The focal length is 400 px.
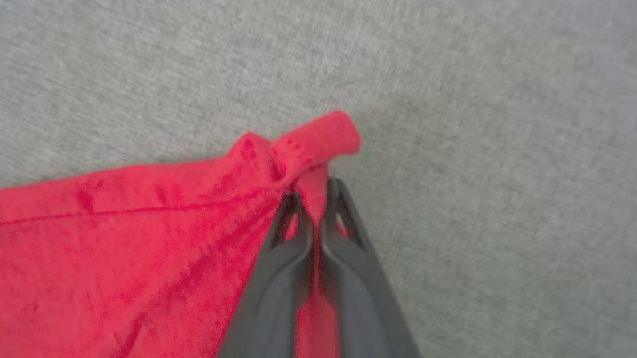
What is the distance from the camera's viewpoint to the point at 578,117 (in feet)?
0.471

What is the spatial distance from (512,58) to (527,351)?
0.343 feet

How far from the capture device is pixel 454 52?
0.143 m

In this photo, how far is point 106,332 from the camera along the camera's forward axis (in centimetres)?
12.5

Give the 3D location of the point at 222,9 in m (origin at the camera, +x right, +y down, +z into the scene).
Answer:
(-0.035, -0.061, 0.139)

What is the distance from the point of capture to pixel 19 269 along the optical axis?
12.8 cm

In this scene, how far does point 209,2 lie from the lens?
0.139m

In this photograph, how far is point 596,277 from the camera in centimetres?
14.0

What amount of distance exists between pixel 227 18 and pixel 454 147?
94mm

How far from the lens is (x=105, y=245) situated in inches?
5.10

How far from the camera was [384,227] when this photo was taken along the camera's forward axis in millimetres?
137

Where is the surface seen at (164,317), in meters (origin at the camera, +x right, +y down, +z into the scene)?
(-0.050, 0.045, 0.128)

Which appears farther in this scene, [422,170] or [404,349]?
[422,170]

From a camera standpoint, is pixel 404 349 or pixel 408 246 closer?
pixel 404 349

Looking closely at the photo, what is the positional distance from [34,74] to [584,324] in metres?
0.214

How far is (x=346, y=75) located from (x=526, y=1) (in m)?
0.075

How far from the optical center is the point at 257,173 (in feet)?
0.418

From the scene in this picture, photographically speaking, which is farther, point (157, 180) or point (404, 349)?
point (157, 180)

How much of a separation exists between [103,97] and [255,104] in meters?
0.054

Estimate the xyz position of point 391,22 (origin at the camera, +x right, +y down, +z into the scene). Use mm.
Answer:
(27, -57, 142)

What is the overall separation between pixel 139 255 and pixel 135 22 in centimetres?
8.2
